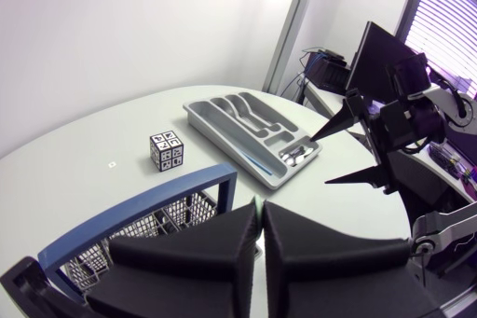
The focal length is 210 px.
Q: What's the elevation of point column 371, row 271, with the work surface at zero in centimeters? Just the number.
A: 32
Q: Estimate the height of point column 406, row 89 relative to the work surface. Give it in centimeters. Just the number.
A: 34
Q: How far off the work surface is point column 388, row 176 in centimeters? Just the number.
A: 23
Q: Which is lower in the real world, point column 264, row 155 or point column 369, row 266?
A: point column 264, row 155
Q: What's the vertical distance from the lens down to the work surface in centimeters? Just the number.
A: 35
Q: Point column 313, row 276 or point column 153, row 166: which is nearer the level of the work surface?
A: point column 153, row 166
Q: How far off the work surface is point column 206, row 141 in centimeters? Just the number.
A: 0
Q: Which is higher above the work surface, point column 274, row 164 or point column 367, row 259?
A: point column 367, row 259
